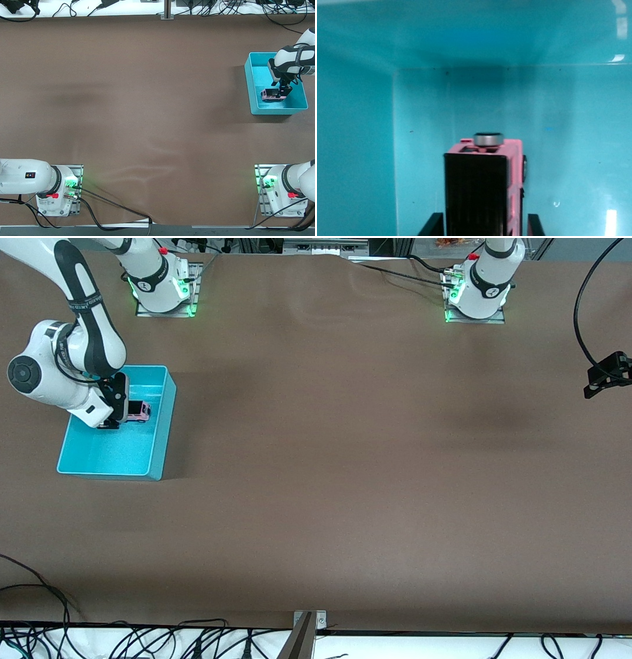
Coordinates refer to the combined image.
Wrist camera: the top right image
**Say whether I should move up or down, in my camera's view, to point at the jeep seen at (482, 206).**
Move up in the image.

